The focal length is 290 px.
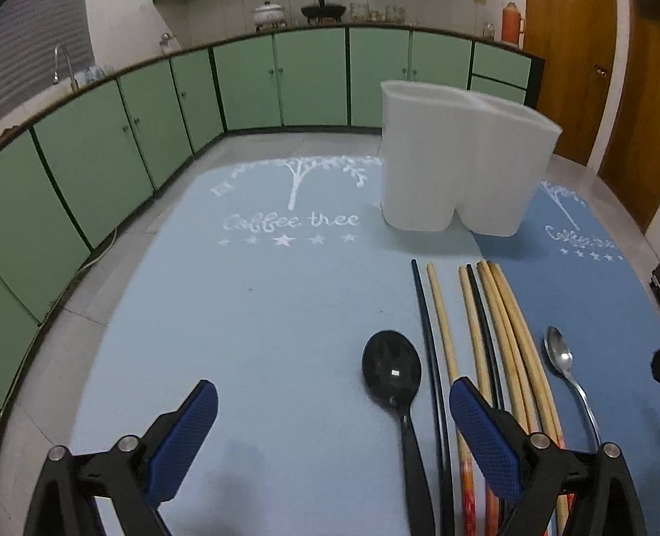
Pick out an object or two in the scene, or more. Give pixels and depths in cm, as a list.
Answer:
- two-tone table mat [238,316]: 20.0 cm
- glossy black plastic spoon [398,402]: 14.1 cm
- white plastic two-compartment utensil holder [463,163]: 20.6 cm
- slim silver metal spoon [568,378]: 14.2 cm

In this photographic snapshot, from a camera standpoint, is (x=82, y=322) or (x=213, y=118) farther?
(x=213, y=118)

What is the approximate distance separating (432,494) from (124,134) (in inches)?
63.07

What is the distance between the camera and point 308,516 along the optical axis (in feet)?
0.353

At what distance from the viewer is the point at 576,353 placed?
0.519 ft

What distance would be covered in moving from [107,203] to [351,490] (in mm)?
1490

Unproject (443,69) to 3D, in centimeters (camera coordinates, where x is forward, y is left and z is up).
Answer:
(134.2, -65.4, 119.6)

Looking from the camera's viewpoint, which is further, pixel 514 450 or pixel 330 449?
pixel 330 449

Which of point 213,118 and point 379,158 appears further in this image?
point 213,118

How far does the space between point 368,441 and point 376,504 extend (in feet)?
0.120

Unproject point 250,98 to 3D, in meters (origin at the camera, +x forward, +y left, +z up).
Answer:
(1.747, 0.548, 1.193)

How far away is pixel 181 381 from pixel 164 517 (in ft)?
0.300

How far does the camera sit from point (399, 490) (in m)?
0.115

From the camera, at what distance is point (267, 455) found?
13.2cm

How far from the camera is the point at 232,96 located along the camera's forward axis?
5.731 feet

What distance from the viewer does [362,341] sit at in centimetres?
18.2

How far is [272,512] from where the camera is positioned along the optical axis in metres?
0.109

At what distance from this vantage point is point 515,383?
0.481ft
